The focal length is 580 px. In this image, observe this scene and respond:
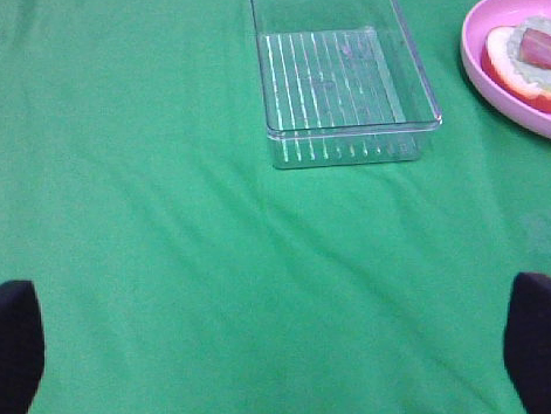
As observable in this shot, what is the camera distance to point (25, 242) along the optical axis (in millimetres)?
414

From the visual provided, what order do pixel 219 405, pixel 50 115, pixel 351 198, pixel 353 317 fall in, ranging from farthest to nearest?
pixel 50 115, pixel 351 198, pixel 353 317, pixel 219 405

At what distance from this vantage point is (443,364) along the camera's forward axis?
1.219 ft

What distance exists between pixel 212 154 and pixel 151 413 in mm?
201

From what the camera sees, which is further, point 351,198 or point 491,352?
point 351,198

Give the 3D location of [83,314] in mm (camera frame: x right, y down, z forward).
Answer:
(-125, 69, 385)

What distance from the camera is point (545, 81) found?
485mm

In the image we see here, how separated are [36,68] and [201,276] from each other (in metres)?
0.268

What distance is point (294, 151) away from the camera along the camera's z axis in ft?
1.470

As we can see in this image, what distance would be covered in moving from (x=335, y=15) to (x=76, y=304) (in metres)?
0.355

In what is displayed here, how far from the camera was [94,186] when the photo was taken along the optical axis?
0.445m

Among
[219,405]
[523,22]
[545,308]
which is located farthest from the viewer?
[523,22]

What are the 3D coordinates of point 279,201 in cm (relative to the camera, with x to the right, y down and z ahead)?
(0.3, -0.4, 44.1)

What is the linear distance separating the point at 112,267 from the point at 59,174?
9.8 cm

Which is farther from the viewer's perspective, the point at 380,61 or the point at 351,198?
the point at 380,61

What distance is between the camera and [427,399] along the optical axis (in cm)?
35.9

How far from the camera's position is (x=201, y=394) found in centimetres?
35.7

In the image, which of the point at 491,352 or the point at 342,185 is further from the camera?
the point at 342,185

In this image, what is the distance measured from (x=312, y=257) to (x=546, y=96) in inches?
9.68

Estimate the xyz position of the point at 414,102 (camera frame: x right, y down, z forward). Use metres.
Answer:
(0.115, -0.086, 0.471)

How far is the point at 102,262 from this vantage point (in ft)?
1.335

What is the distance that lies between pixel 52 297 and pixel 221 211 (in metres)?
0.130

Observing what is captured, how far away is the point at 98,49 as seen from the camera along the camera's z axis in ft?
1.763
